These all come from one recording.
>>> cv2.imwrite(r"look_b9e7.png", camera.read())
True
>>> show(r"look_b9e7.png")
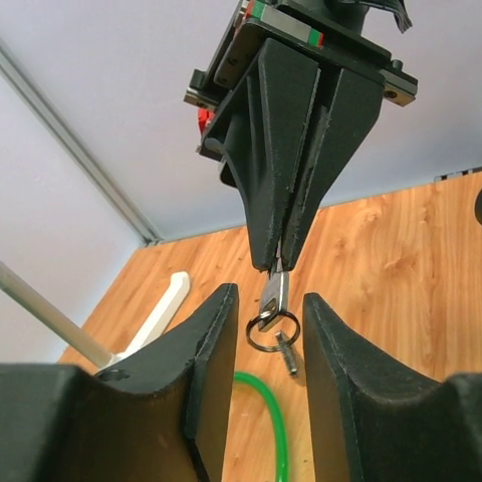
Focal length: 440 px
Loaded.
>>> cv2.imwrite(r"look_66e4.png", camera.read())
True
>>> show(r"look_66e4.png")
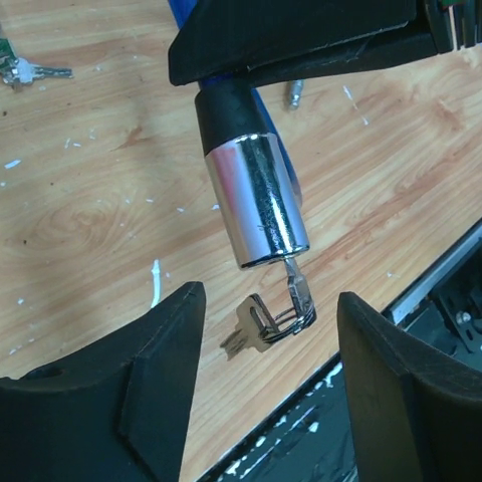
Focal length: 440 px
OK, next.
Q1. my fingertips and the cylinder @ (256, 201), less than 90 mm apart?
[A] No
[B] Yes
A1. B

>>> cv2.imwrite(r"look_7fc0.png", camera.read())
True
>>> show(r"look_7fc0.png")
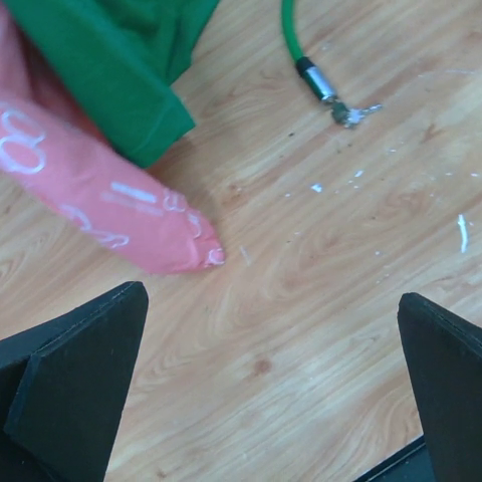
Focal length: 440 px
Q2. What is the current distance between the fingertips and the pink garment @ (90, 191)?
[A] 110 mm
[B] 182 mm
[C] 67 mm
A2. B

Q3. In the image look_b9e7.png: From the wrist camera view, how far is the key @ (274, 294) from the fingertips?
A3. 8 mm

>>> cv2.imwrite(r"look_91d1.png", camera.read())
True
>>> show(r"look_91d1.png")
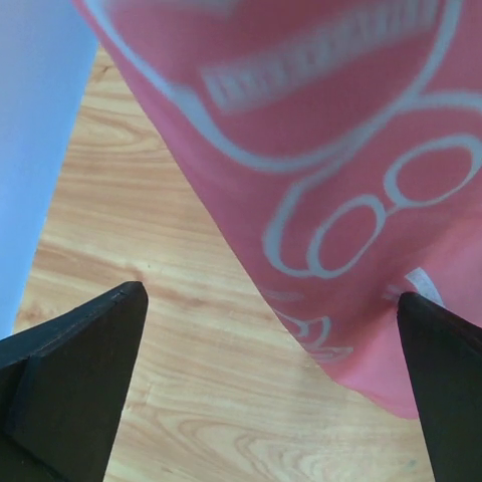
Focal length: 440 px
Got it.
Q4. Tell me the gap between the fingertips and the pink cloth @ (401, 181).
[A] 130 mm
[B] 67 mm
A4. B

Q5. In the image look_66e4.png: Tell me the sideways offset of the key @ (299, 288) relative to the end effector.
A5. 9 mm right

